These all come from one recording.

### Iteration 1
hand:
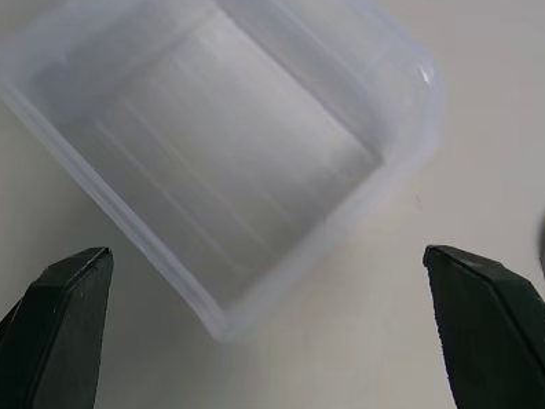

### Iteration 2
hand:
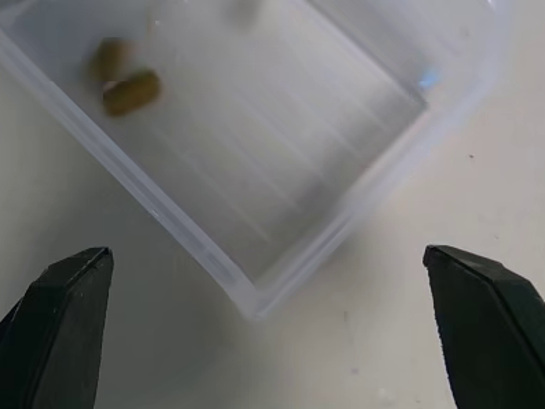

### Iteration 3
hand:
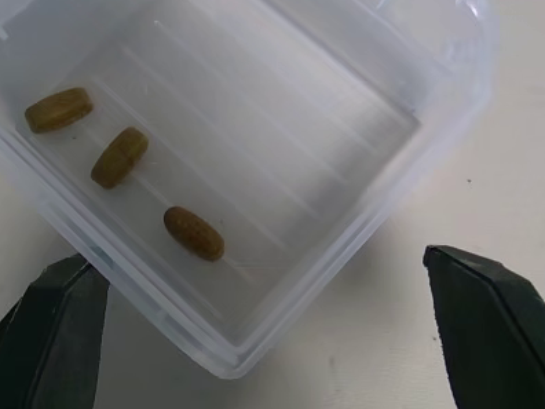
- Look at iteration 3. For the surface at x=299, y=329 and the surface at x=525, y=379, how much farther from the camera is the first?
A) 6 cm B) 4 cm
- A
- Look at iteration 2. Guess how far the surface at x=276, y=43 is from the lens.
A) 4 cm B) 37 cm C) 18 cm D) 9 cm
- C
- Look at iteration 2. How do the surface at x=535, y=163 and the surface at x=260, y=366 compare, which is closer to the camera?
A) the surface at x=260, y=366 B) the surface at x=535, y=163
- A
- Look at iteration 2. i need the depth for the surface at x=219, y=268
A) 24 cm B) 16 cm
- B
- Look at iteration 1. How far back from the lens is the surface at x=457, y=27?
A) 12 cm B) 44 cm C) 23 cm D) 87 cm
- C
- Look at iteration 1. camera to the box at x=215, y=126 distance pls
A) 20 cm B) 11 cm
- A
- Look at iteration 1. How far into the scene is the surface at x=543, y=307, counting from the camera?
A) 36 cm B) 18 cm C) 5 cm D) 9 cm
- D
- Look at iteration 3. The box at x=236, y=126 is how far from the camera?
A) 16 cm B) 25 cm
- A
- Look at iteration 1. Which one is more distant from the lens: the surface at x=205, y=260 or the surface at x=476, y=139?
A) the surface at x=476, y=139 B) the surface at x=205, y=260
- A
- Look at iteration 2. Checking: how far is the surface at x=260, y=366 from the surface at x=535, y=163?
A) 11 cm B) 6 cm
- A
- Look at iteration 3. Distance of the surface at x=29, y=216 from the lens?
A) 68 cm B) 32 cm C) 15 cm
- C
